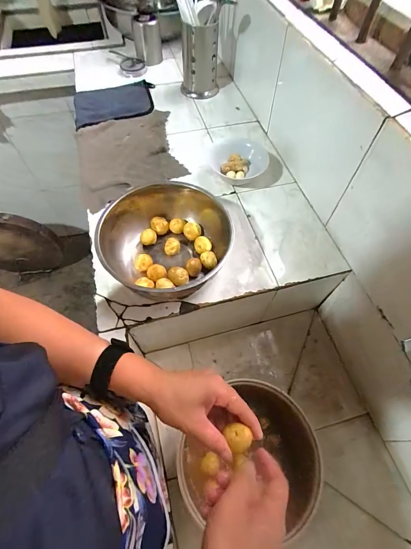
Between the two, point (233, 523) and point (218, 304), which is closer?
point (233, 523)

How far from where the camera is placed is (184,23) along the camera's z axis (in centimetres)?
74.0

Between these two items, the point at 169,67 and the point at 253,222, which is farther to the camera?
the point at 169,67

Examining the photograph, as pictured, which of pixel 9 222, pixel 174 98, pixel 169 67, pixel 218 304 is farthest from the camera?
pixel 9 222

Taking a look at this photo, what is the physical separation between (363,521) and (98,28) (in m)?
1.643

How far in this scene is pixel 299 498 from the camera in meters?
0.430

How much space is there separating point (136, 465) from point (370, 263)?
1.606ft

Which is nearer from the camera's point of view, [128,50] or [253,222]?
[253,222]

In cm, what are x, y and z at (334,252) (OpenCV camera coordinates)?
(24.8, -4.1, 53.8)

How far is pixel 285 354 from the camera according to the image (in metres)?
0.656

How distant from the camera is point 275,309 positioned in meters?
0.639

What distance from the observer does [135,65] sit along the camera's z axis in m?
0.842

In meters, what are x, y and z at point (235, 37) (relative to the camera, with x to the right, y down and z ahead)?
(0.081, -0.647, 0.765)

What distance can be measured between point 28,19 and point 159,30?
20.67 inches

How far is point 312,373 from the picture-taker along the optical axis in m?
0.631

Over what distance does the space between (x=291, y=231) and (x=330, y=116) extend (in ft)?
1.200

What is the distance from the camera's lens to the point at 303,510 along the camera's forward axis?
1.362 ft

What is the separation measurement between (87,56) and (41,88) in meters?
0.176

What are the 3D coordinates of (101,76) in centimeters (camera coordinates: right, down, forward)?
(-33.3, -63.1, 89.5)

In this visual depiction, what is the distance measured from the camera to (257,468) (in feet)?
1.036

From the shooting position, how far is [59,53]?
889 millimetres

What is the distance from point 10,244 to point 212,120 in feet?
3.014

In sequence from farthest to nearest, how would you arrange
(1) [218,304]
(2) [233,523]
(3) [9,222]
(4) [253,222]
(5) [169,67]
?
(3) [9,222]
(5) [169,67]
(4) [253,222]
(1) [218,304]
(2) [233,523]
